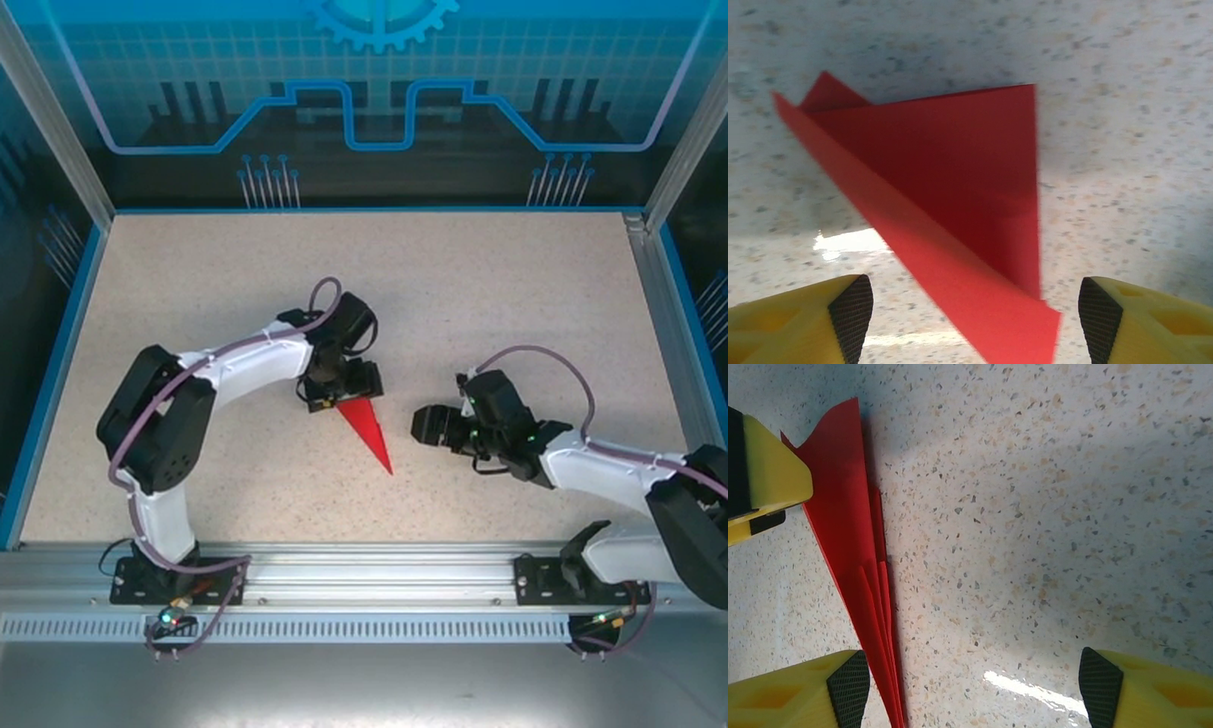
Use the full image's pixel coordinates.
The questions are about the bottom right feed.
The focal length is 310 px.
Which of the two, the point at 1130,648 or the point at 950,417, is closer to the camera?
the point at 1130,648

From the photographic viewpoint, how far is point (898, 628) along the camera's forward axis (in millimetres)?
169

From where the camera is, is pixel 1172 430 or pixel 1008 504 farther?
pixel 1008 504

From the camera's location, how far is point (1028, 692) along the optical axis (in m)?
0.122

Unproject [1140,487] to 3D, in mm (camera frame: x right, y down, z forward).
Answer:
(56, -19, 102)

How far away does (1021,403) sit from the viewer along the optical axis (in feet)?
0.426

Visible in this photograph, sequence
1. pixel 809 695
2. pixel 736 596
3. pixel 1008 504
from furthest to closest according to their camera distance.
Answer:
pixel 736 596, pixel 1008 504, pixel 809 695

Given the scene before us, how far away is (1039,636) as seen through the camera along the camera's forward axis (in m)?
0.121

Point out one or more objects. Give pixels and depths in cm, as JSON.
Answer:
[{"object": "plane", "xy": [845, 515], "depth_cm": 18.3}]

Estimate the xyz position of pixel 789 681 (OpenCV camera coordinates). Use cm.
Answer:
(-4.1, 3.1, 7.0)

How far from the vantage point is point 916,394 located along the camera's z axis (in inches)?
6.62

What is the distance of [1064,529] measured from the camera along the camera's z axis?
0.384 feet

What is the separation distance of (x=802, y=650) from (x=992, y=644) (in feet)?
0.565

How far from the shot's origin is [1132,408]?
10.5 centimetres

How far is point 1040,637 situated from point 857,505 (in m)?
0.125

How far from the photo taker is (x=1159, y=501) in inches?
3.89

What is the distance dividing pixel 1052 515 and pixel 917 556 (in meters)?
0.075
